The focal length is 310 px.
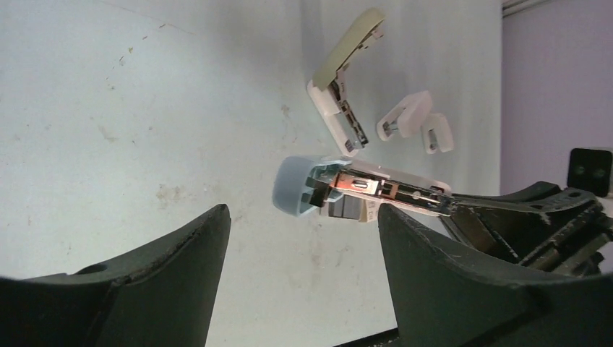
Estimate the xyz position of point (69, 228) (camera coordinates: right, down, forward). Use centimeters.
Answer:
(-16.9, 3.8, 21.6)

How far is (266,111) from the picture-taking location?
1.053 ft

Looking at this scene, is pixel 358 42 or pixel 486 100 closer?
pixel 358 42

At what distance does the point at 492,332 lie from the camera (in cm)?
6.1

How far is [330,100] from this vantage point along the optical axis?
1.137 ft

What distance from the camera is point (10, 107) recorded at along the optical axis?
0.656ft

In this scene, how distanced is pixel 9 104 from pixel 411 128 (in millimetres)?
385

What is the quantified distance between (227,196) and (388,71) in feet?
1.006

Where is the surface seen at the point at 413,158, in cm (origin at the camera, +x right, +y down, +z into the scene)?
(16.6, -2.5, 48.8)

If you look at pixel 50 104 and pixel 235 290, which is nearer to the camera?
pixel 50 104

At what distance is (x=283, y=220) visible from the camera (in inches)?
13.01

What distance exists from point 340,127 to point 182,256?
0.983 ft

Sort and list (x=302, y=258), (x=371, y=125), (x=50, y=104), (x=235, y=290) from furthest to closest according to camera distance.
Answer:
1. (x=371, y=125)
2. (x=302, y=258)
3. (x=235, y=290)
4. (x=50, y=104)

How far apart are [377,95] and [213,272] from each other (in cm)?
37.3

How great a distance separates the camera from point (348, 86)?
0.401 m

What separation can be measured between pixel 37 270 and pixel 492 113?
2.609ft

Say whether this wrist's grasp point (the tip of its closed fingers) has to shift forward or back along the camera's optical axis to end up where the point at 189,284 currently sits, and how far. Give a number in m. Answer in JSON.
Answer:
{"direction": "back", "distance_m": 0.050}

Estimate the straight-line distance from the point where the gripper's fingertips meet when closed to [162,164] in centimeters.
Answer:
16.2

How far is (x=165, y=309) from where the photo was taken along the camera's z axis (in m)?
0.083

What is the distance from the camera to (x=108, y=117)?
233 millimetres

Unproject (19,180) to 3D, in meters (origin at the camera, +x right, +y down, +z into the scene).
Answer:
(-0.189, 0.004, 0.201)

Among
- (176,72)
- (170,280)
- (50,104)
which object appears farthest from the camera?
(176,72)

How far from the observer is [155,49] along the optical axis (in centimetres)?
25.6

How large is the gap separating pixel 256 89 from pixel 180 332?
0.261 metres

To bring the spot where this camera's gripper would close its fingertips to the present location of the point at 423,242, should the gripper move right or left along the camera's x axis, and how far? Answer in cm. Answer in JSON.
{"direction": "right", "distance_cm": 3.8}

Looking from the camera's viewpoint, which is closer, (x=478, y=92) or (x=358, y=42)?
(x=358, y=42)

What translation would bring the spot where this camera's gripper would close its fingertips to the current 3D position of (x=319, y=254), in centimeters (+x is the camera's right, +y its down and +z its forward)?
(1.6, 7.6, 21.3)
